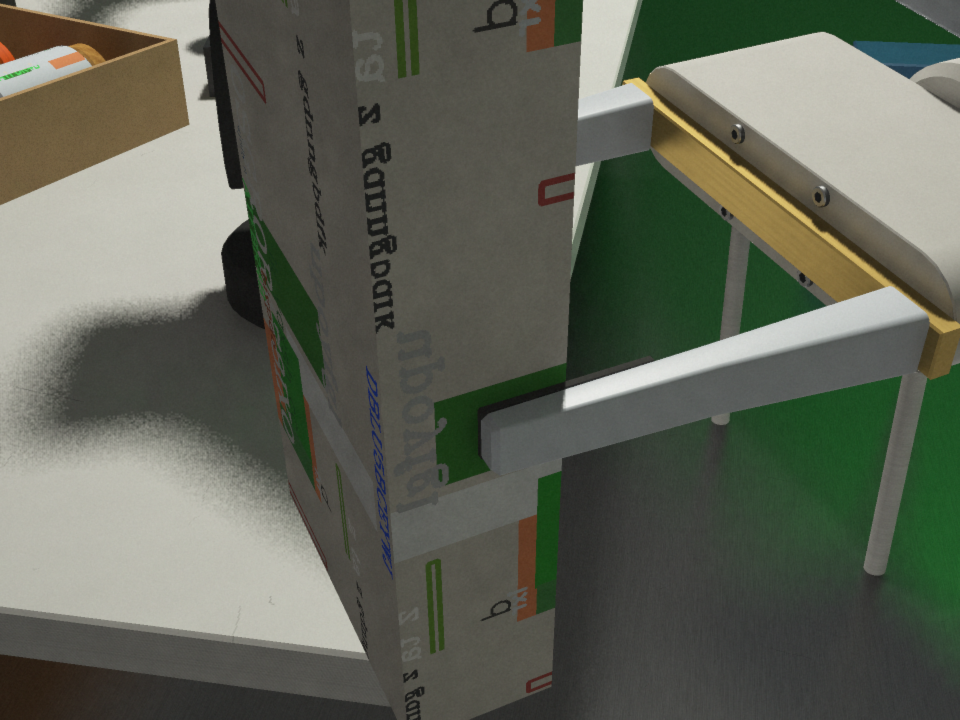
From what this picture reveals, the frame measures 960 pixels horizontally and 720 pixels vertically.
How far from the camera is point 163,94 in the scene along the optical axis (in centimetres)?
100.2

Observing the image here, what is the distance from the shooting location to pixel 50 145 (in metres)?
0.918

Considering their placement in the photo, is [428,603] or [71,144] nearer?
[428,603]

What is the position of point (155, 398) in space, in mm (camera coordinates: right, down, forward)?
(-181, 22, 664)

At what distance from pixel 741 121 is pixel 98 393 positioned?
0.471 metres

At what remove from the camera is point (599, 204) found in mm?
2588

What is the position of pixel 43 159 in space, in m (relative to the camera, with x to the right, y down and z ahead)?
(-0.336, -0.154, 0.916)

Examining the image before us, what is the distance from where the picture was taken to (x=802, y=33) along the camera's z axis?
366.3 cm

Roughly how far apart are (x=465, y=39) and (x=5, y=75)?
0.866m

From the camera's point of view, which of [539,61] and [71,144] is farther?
[71,144]

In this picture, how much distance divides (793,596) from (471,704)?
133.2 centimetres

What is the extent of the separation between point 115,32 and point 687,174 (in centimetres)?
83.4

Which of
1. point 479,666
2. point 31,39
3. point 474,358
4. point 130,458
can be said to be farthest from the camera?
point 31,39

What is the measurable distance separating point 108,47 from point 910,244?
3.035 ft

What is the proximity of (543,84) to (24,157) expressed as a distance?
0.802m

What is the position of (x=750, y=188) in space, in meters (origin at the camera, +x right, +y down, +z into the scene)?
(0.066, -0.042, 0.292)

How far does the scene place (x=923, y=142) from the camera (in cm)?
28.8

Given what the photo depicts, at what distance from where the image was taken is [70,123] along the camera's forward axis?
92.9cm

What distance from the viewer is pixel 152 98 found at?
993 mm

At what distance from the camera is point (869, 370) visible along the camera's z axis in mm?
248

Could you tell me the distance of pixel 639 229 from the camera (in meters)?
2.477

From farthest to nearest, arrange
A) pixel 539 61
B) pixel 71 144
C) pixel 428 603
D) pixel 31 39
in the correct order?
pixel 31 39 > pixel 71 144 > pixel 428 603 > pixel 539 61
